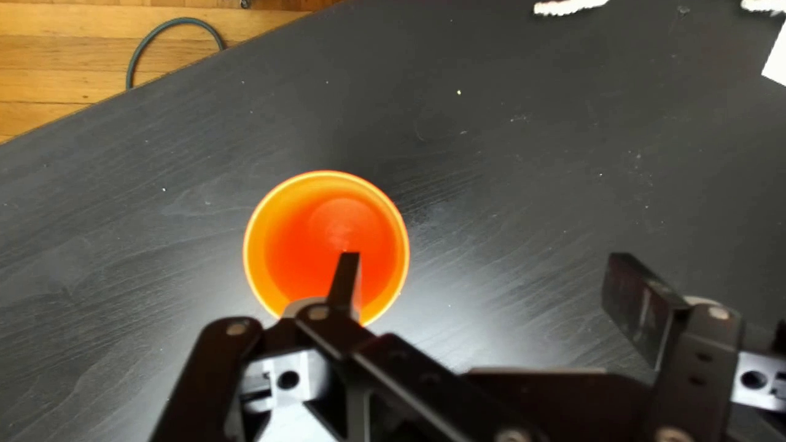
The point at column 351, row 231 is 19 millimeters above the work surface.
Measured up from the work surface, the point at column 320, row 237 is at 22 millimeters.
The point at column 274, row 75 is 0 millimeters above the work surface.
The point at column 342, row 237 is 19 millimeters above the work surface.
